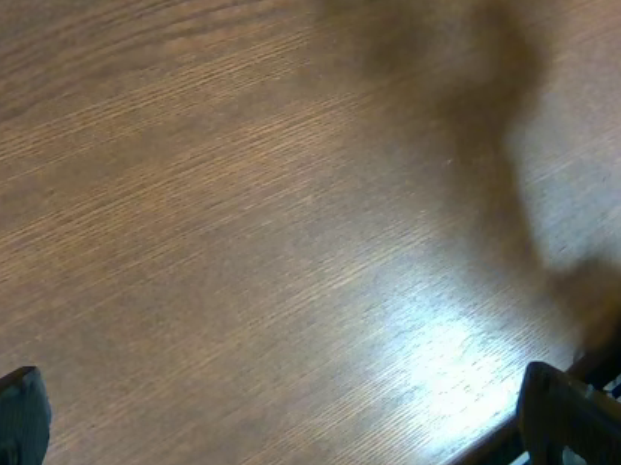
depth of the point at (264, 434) 28.7 cm.
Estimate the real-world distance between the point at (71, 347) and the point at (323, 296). 14.6 cm.
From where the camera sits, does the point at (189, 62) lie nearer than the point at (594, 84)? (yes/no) Yes.
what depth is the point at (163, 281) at 27.1 cm.
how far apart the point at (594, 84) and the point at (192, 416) 38.6 cm.
